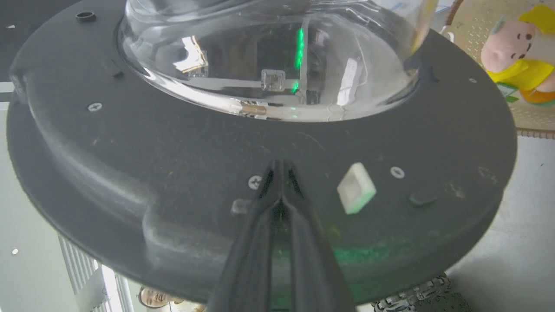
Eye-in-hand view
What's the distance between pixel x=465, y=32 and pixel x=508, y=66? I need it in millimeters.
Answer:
123
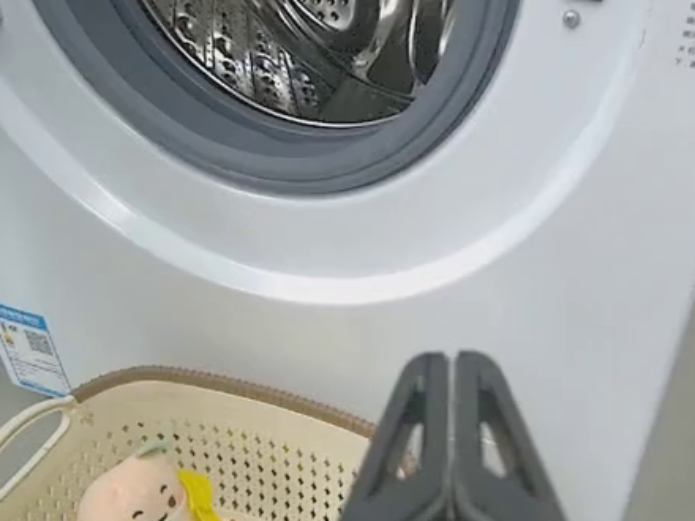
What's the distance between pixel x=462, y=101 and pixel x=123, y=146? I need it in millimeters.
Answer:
267
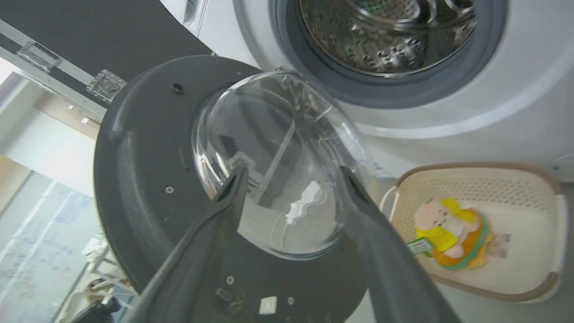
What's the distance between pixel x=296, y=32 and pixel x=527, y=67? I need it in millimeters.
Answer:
344
